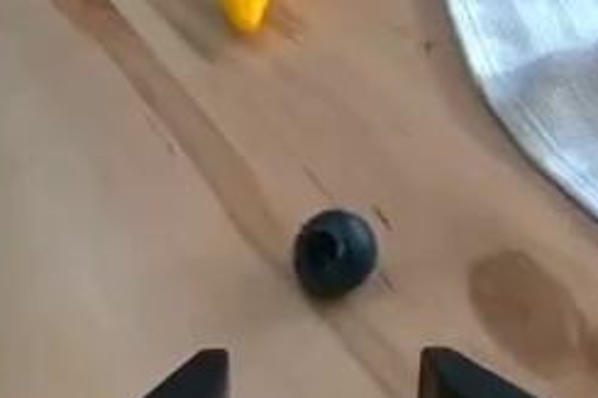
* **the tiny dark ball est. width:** 1.5 cm.
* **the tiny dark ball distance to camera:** 14.0 cm.
